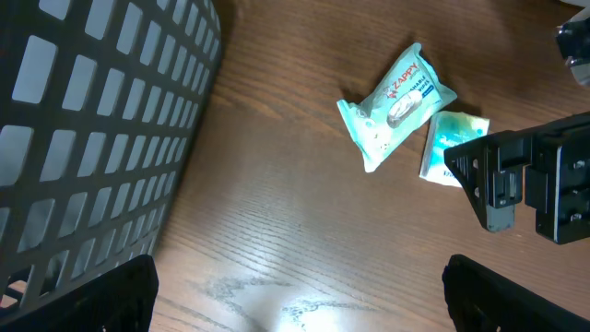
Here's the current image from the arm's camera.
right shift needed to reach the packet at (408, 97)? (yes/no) Yes.
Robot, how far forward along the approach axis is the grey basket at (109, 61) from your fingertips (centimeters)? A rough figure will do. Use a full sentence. Only counting the approach direction, the grey basket at (109, 61) is forward of the fingertip plane by 9 centimeters.
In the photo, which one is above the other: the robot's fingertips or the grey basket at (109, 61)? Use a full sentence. The grey basket at (109, 61) appears above the robot's fingertips in the photo.
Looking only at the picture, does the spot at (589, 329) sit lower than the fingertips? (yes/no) Yes.
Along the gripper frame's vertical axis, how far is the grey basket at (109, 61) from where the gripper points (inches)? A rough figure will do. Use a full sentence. In the gripper's own frame, the vertical correction needed to align with the grey basket at (109, 61) is 2 inches up.
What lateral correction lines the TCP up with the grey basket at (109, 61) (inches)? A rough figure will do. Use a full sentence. The left/right gap between the gripper fingers and the grey basket at (109, 61) measures 4 inches left.
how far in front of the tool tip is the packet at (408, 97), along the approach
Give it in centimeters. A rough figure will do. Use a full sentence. Only counting the approach direction, the packet at (408, 97) is forward of the fingertip plane by 23 centimeters.
